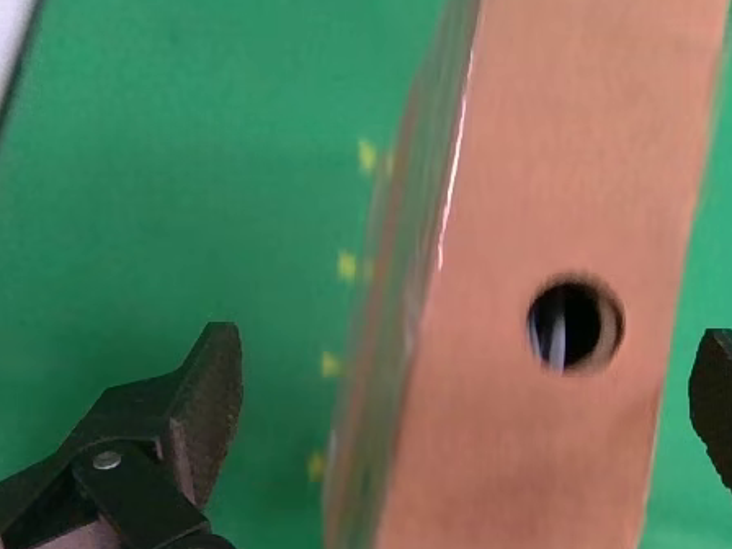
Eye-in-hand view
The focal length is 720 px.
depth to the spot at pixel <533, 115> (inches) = 5.6
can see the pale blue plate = no
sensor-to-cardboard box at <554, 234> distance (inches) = 5.5
